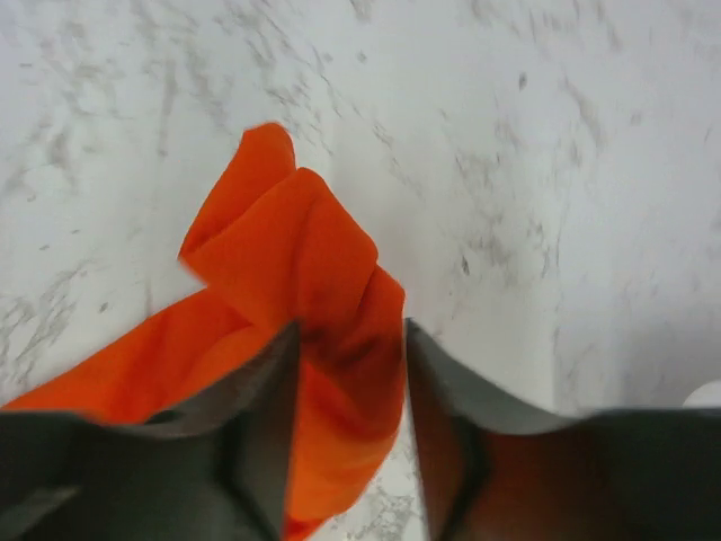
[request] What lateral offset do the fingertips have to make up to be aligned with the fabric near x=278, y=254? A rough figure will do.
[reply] 27 millimetres left
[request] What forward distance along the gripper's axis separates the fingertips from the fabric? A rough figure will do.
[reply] about 27 millimetres
